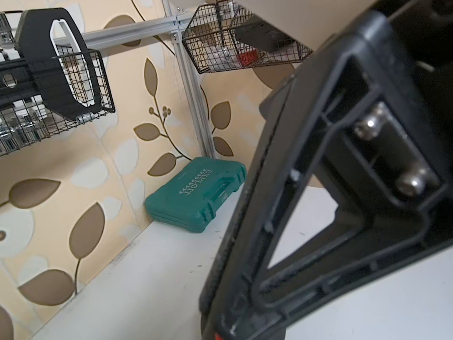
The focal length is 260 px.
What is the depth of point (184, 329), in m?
0.440
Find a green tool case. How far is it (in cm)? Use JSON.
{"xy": [188, 199], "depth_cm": 65.7}
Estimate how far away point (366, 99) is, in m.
0.067
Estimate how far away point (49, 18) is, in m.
0.334
